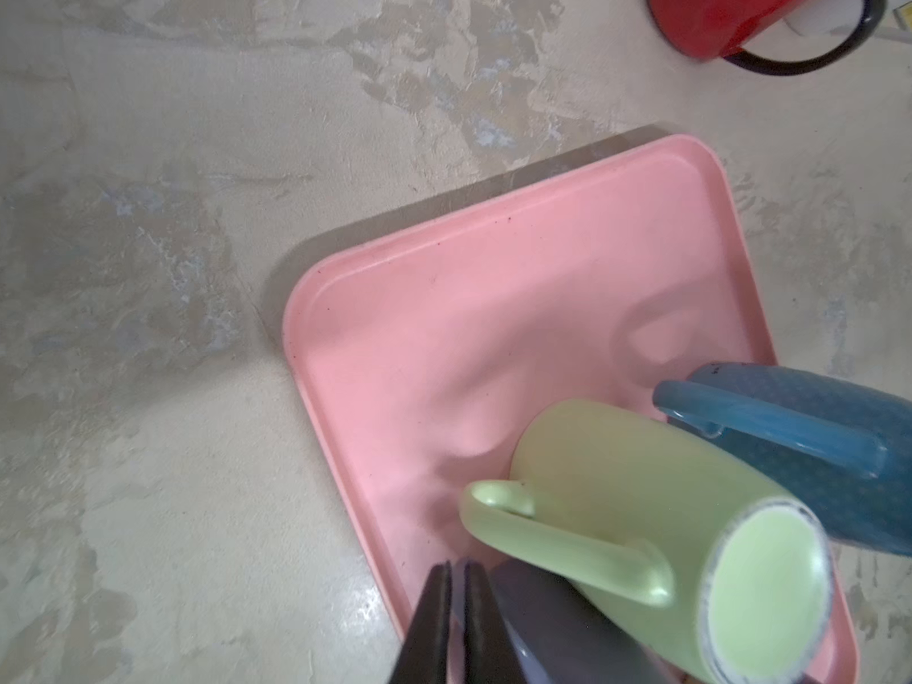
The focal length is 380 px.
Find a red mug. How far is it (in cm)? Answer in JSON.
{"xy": [707, 27], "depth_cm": 22.2}
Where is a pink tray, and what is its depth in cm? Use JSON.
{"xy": [578, 288], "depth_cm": 21.7}
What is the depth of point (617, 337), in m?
0.225
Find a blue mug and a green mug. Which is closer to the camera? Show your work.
Blue mug: pixel (897, 473), depth ≈ 14.6 cm
Green mug: pixel (684, 542), depth ≈ 11.6 cm
Depths: 11.6 < 14.6
Closer to the camera: green mug
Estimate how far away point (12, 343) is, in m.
0.149
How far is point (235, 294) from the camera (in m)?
0.171
